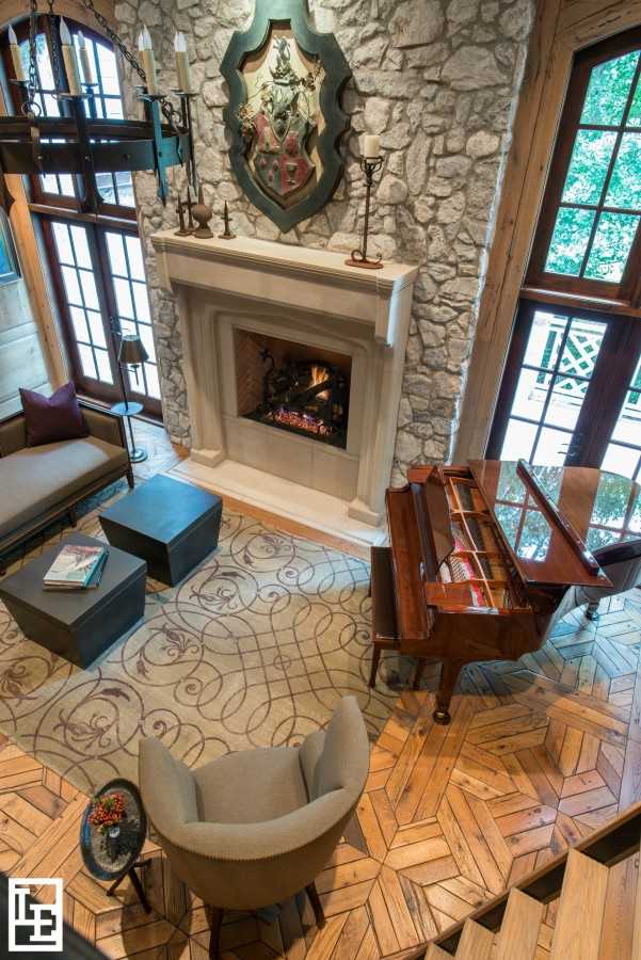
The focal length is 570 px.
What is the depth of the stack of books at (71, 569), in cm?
315.8
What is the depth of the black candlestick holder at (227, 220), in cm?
382.1
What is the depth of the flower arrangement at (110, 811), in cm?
212.1
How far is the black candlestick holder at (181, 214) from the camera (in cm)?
383.2
